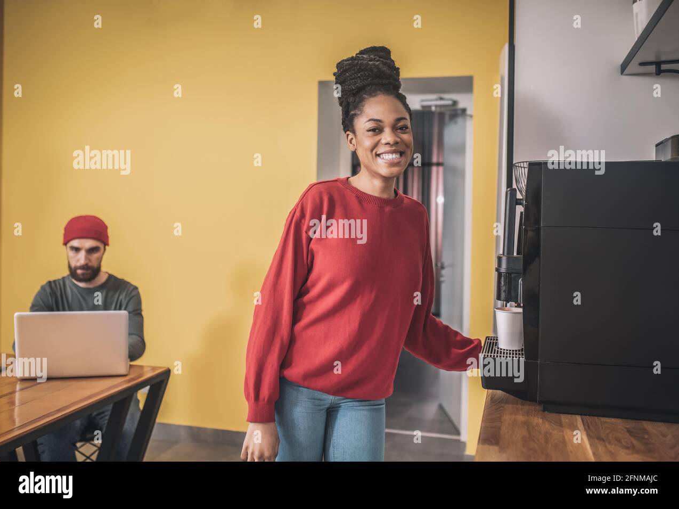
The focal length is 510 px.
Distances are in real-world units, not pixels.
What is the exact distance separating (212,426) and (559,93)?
2.33 meters

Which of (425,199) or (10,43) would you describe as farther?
(425,199)

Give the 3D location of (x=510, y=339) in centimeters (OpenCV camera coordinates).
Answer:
(38, 19, 114)

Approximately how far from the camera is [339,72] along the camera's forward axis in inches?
51.7

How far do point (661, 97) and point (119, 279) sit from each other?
226 cm

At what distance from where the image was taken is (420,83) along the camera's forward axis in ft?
8.29

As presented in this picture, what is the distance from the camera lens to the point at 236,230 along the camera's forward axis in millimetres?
2715

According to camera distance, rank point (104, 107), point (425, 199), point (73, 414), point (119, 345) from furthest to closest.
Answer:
point (425, 199) > point (104, 107) > point (119, 345) > point (73, 414)

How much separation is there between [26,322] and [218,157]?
136 centimetres

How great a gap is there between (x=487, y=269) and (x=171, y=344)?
5.70 ft

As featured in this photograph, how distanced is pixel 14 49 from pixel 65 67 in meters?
0.38

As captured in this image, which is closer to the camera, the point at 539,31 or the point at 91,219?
the point at 539,31

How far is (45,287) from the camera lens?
237cm

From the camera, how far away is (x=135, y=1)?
9.24 ft

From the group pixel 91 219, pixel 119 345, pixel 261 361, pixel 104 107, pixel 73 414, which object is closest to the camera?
pixel 261 361

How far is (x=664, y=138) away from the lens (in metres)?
1.39

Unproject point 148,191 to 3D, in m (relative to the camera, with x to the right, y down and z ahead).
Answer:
(-1.06, -0.35, 2.84)

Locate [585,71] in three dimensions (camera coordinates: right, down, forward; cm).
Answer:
(69, -51, 143)

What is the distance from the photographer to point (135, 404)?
86.6 inches

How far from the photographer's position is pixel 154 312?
2.84 m

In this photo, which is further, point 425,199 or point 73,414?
point 425,199

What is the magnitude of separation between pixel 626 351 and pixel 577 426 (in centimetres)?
16

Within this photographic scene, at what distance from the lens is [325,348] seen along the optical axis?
114 centimetres
